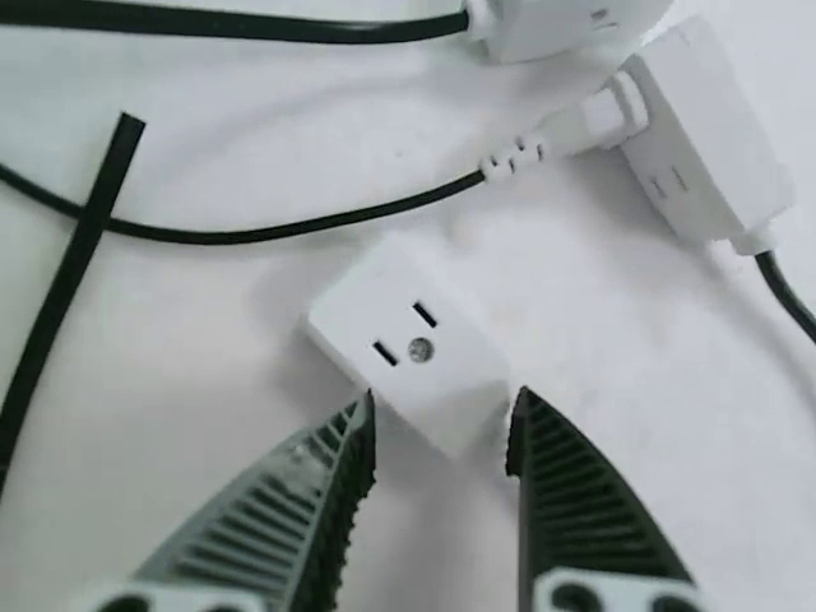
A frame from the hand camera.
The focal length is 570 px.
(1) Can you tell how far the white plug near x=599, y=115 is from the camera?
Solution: about 14.7cm
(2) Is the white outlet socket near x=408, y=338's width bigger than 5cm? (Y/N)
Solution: N
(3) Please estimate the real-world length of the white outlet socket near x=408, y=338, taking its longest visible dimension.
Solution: about 5.0cm
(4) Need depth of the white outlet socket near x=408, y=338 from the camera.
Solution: about 13.4cm
